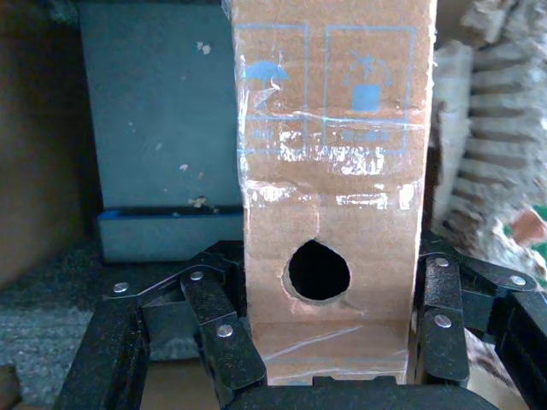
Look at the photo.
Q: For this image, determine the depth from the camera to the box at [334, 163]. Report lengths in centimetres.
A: 10.2 centimetres
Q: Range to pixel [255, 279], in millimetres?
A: 111 millimetres
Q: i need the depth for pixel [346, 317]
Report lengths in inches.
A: 4.4 inches
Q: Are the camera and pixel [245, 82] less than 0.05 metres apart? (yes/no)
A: No
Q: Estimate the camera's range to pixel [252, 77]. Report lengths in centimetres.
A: 9.8 centimetres
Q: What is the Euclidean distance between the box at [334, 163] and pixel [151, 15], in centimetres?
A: 22.9 centimetres
